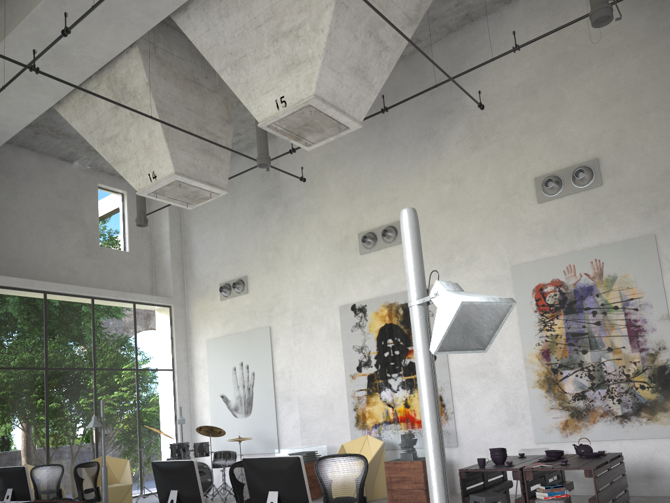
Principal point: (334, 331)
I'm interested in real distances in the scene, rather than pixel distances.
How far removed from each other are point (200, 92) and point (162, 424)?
27.2m

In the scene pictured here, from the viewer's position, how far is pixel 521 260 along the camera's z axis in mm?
9874

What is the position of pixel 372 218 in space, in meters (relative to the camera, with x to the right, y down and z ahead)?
(0.77, -2.32, 11.81)

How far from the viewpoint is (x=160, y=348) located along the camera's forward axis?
117ft

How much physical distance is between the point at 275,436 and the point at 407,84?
27.1ft

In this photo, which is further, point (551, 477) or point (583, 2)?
point (583, 2)

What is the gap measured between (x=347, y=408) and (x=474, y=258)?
3.99m

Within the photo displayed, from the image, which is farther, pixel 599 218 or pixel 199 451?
pixel 199 451

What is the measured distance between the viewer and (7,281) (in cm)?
1227

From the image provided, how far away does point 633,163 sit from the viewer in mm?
8908

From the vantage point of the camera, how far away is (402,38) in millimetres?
8570

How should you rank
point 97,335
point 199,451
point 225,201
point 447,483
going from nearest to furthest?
point 447,483, point 199,451, point 225,201, point 97,335

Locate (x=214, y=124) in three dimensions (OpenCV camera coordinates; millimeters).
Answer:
(-2221, -3800, 10573)

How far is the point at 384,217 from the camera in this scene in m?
11.6

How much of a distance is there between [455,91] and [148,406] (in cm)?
2849

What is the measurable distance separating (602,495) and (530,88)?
23.2ft

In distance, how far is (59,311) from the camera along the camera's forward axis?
31.5m

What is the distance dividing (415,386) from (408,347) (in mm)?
767

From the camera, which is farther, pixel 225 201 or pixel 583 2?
pixel 225 201

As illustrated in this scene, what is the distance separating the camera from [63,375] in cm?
2934

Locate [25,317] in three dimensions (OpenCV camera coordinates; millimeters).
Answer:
(-16204, -708, 30059)

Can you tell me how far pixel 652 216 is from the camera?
8699mm

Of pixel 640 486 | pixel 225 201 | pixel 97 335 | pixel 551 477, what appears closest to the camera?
pixel 551 477
